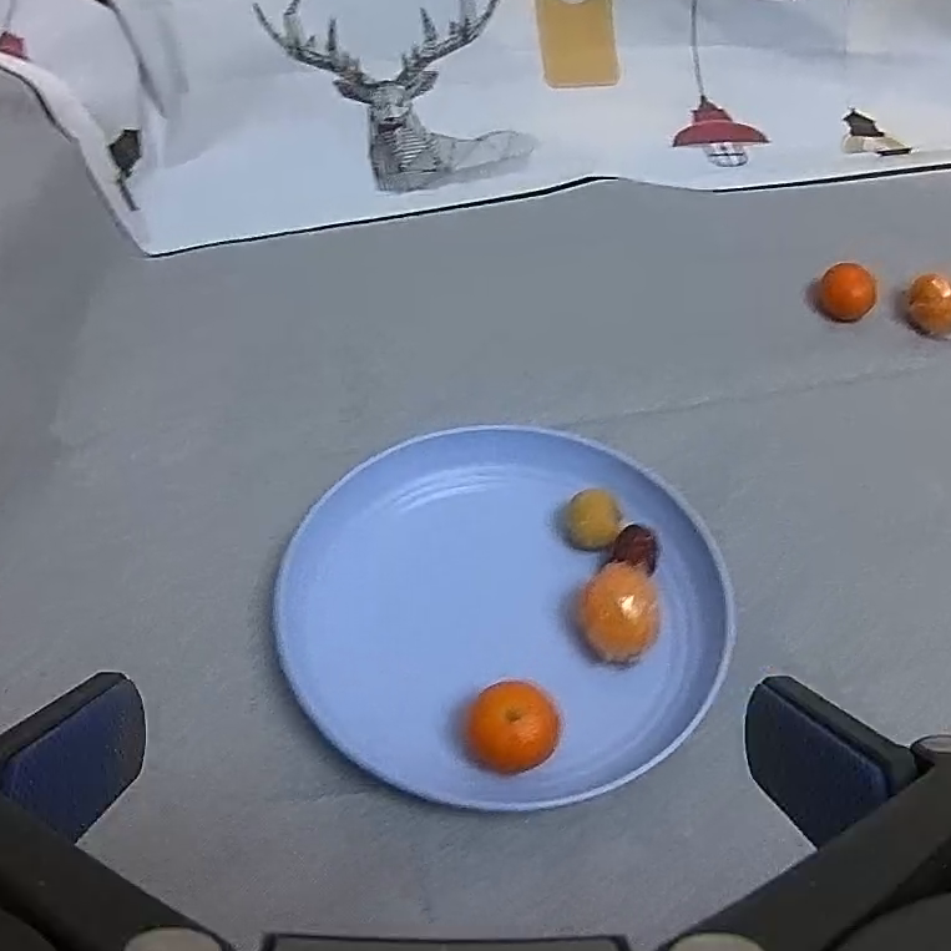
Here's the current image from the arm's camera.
Operator: How is the bare mandarin positioned relative to the camera? Give its x, y, z in centimetres, where the axes are x right, y down, z forward.
Robot: (2.3, 10.3, 34.7)
